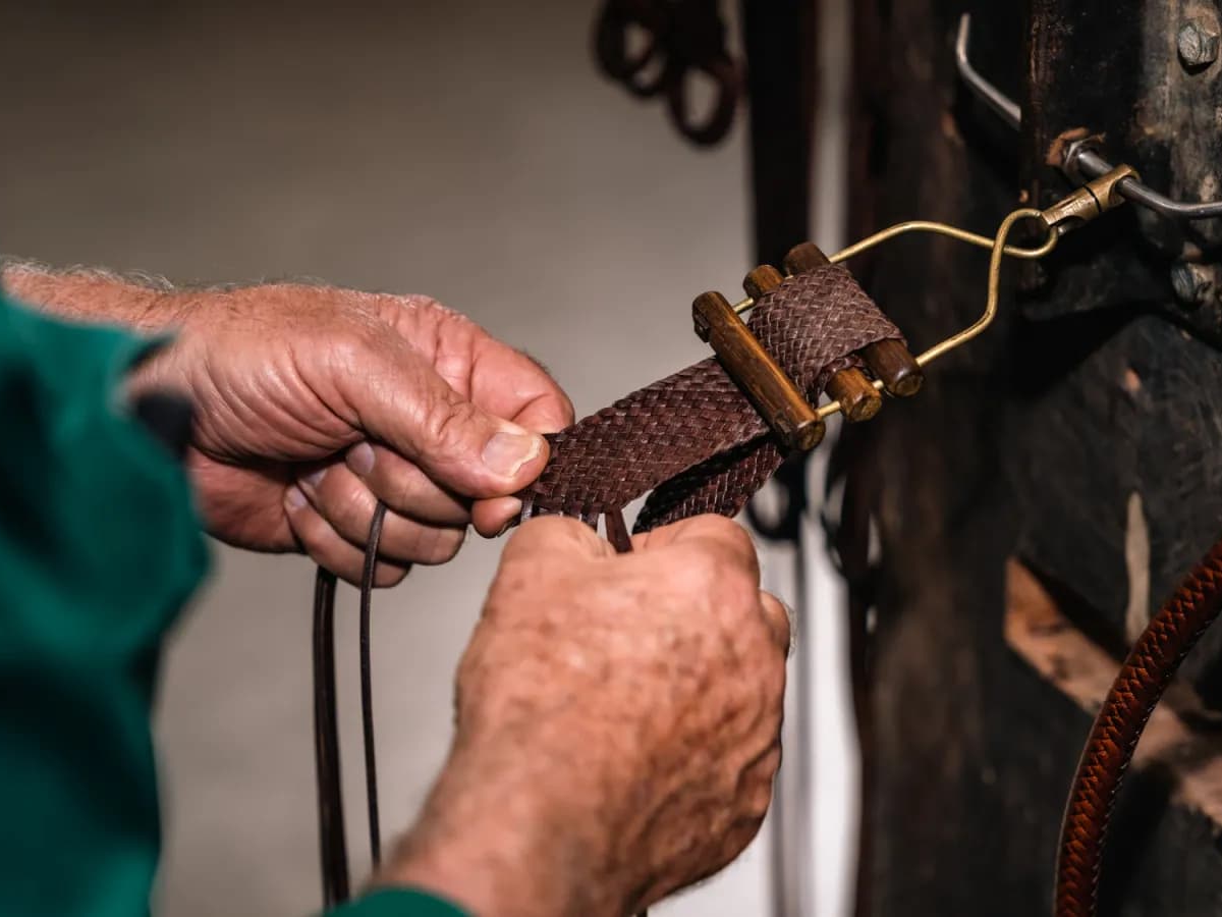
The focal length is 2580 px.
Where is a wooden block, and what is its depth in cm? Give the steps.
Location: (757, 372)
Endpoints: (699, 295), (814, 445)
Size in pixels = √((814 - 699)² + (445 - 295)²) = 189 px
True size ≈ 5.7 cm
Distance from the camera = focal length · true size / size in pixels = 2580 · 5.7 / 189 = 77.8 cm
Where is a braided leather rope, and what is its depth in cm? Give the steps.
Location: (708, 415)
Endpoints: (533, 513), (871, 301)
Size in pixels = √((871 - 533)² + (513 - 301)²) = 399 px
True size ≈ 12.3 cm
Distance from the camera = focal length · true size / size in pixels = 2580 · 12.3 / 399 = 79.5 cm
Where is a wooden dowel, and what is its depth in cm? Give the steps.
Location: (875, 353)
Endpoints: (794, 247), (908, 395)
Size in pixels = √((908 - 794)² + (395 - 247)²) = 187 px
True size ≈ 5.6 cm
Distance from the camera = focal length · true size / size in pixels = 2580 · 5.6 / 187 = 77.3 cm
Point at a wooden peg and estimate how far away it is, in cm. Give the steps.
Location: (848, 377)
Endpoints: (799, 246), (865, 420)
Size in pixels = √((865 - 799)² + (420 - 246)²) = 186 px
True size ≈ 5.5 cm
Distance from the camera = focal length · true size / size in pixels = 2580 · 5.5 / 186 = 76.3 cm
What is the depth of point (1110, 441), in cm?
87.7
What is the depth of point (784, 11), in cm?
108.6
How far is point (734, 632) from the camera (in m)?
0.746
